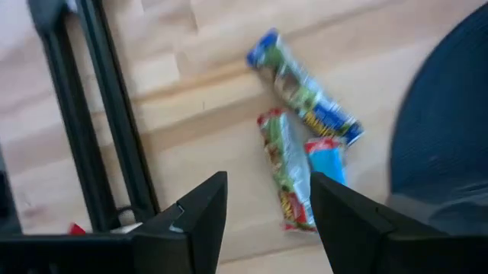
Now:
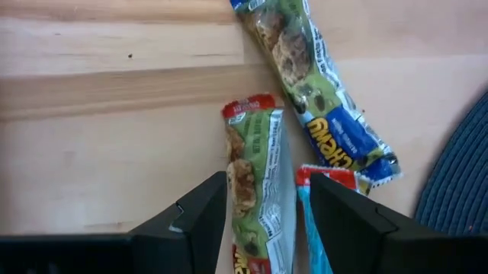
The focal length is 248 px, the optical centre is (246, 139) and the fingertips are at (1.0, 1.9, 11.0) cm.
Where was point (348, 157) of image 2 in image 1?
[330, 131]
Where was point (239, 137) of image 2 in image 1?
[266, 133]
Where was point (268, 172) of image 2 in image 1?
[286, 146]
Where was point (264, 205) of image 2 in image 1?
[288, 166]
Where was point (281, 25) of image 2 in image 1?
[276, 69]
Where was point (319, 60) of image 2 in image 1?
[302, 80]
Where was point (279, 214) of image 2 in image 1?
[300, 171]
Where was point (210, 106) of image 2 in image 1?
[250, 120]
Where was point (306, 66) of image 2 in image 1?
[295, 86]
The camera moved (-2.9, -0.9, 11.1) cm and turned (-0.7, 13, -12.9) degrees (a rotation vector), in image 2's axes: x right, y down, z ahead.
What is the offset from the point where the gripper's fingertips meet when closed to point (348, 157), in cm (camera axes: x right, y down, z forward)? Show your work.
Match in image 1: (330, 131)
Lens distortion: small
With the camera's turn undone = (330, 131) rotated by (0.7, -13, 12.9) degrees = (271, 140)
Disparity in x = 271 − 348 = -77 px
Pixels from centre = 271 − 246 = 25 px
Depth = (focal length × move right − pixels from centre × move ahead) / disparity = (248 × (-2.9) − 25 × 11.1) / (-77) = (-719.2 − 277.5) / (-77) = -996.7 / (-77) = 12.9 cm
Right of the camera = (x − centre x) × depth / focal length = (348 − 246) × 12.9 / 248 = 5.3 cm
Down from the camera = (y − centre y) × depth / focal length = (157 − 139) × 12.9 / 248 = 0.9 cm
From the fingertips = (right, down, depth) − fingertips = (5.3, 0.9, 12.9) − (1.0, 1.9, 11.0) = (4.3, -1.0, 1.9) cm
Would the fingertips close on that exact spot? no
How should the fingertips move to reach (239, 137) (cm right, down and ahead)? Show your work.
Match in image 1: (266, 133)
Lens distortion: small
With the camera's turn undone = (266, 133) rotated by (0.7, -13, 12.9) degrees = (211, 128)
Disparity in x = 211 − 239 = -28 px
Pixels from centre = 211 − 246 = -35 px
Depth = (focal length × move right − pixels from centre × move ahead) / disparity = (248 × (-2.9) − (-35) × 11.1) / (-28) = (-719.2 − (-388.5)) / (-28) = -330.7 / (-28) = 11.8 cm
Right of the camera = (x − centre x) × depth / focal length = (239 − 246) × 11.8 / 248 = -0.3 cm
Down from the camera = (y − centre y) × depth / focal length = (137 − 139) × 11.8 / 248 = -0.1 cm
From the fingertips = (right, down, depth) − fingertips = (-0.3, -0.1, 11.8) − (1.0, 1.9, 11.0) = (-1.3, -2.0, 0.8) cm
Would the fingertips close on that exact spot? maybe
